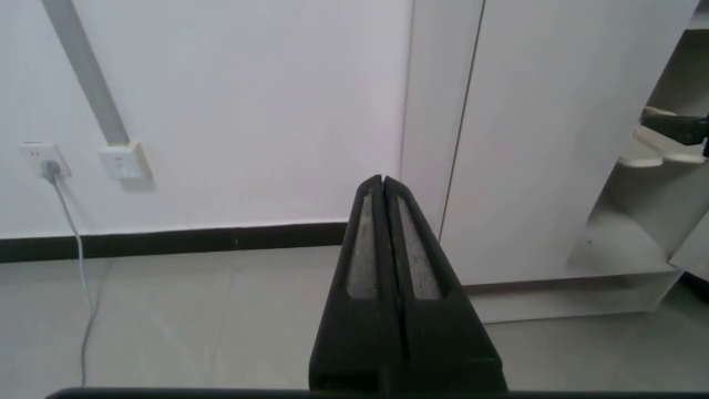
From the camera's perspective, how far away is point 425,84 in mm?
551

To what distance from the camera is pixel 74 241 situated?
0.788m

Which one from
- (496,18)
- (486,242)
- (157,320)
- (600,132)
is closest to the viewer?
(496,18)

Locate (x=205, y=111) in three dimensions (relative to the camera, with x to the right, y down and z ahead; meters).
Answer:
(-0.275, -0.167, 0.666)

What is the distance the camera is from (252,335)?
2.290 feet

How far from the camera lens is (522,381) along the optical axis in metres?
0.635

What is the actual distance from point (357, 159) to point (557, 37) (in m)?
0.426

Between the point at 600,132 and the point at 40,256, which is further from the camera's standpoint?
the point at 40,256

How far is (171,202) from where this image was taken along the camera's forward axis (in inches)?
30.07

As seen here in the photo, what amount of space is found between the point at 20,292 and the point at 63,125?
0.388m

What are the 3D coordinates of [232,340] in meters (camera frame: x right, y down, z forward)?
(-0.235, 0.265, 0.691)

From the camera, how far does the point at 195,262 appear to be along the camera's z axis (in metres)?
0.815

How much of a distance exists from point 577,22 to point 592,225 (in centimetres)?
50.1

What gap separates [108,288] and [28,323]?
145 millimetres

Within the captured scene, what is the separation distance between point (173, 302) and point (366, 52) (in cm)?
62.4

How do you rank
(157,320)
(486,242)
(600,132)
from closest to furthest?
(600,132), (486,242), (157,320)

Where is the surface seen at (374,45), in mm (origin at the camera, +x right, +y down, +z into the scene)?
(35, -271, 629)

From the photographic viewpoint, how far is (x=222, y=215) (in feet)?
2.603

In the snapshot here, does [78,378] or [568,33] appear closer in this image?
[568,33]

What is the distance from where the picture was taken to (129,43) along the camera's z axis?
59.5 cm

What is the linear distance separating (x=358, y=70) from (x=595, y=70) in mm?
368

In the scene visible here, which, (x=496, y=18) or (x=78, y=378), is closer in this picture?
(x=496, y=18)

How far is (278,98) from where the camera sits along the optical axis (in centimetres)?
66.4
